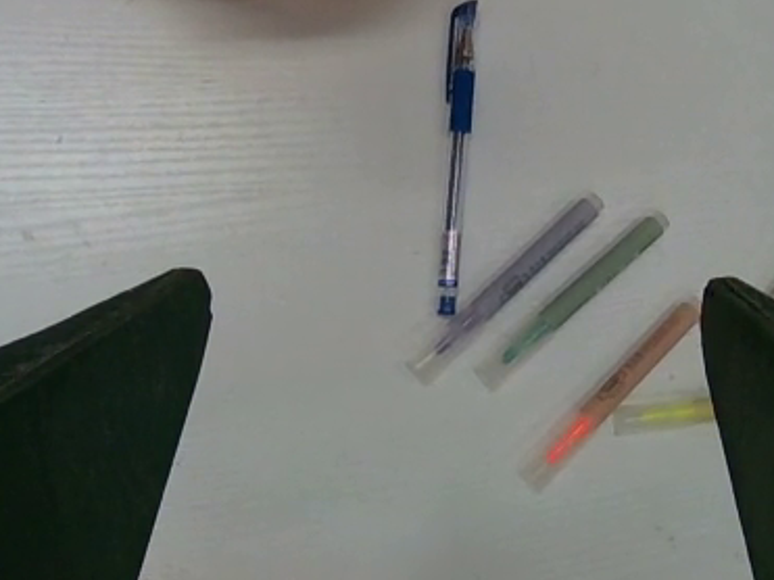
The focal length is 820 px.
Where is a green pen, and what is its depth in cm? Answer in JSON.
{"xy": [647, 230], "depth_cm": 39.1}
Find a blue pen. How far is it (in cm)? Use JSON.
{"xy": [462, 17], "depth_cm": 38.8}
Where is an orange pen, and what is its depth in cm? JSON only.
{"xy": [597, 407], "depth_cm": 37.0}
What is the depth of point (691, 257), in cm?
40.3
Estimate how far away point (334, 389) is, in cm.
34.5
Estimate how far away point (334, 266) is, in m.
0.35
